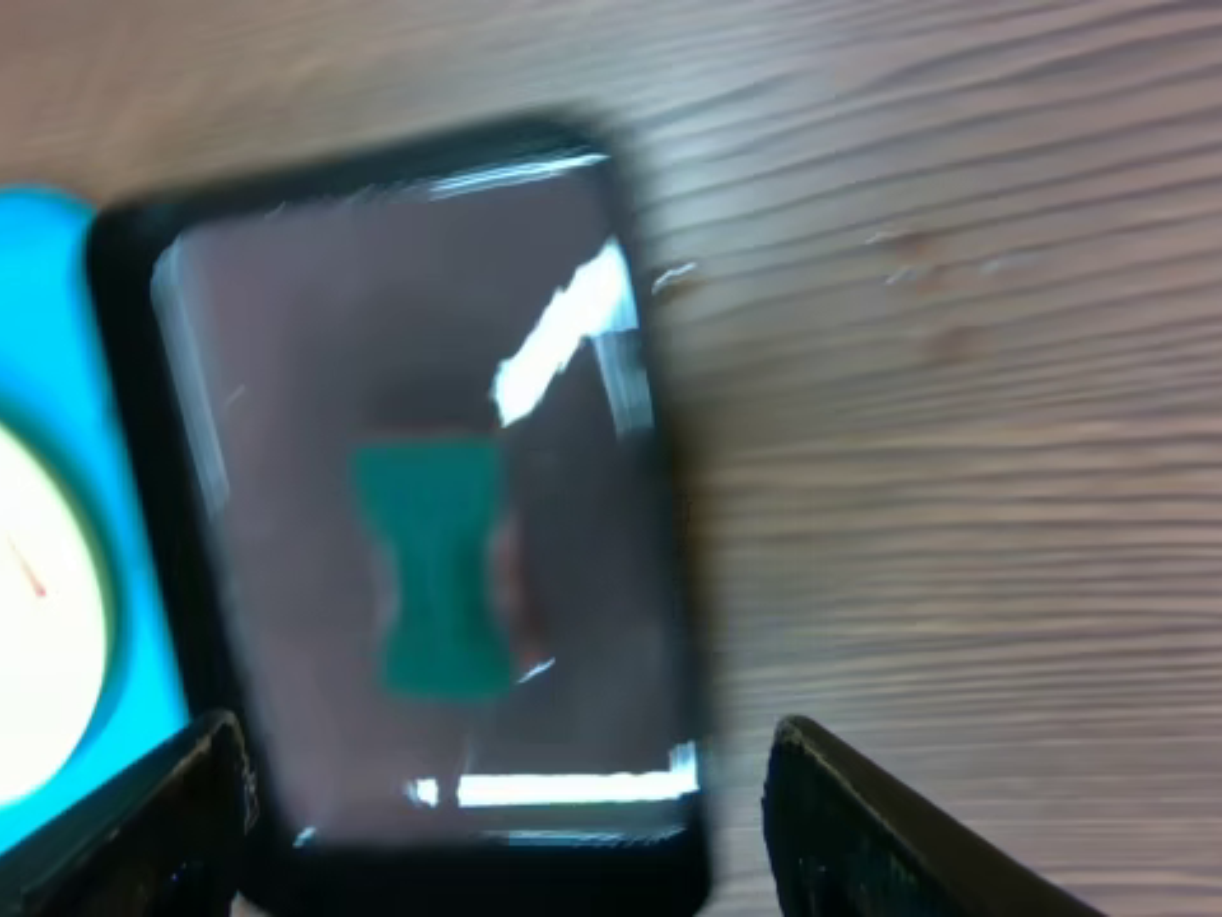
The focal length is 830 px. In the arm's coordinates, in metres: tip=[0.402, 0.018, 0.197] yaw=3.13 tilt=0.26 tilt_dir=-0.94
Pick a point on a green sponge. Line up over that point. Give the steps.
Green sponge: at (426, 480)
Going straight down, the gripper lands at: (598, 432)
Gap right in the image ≈ -0.063 m
Gap up in the image ≈ -0.020 m
Image right, in the arm's axes = (cos(yaw), sin(yaw)) = (cos(3.13), sin(3.13)) = (-1.000, 0.012)
Image up, in the arm's axes = (-sin(yaw), cos(yaw)) = (-0.012, -1.000)
Move = gap right · image right + gap up · image up = -0.063 · (-1.000, 0.012) + (-0.020) · (-0.012, -1.000) = (0.063, 0.019) m
Target = tip + move = (0.402, 0.018) + (0.063, 0.019) = (0.465, 0.037) m
Length of the move = √(0.063² + 0.019²) = 0.066 m
Lined up before the move (within 0.02 m)? 0.066 ≥ 0.02, so no
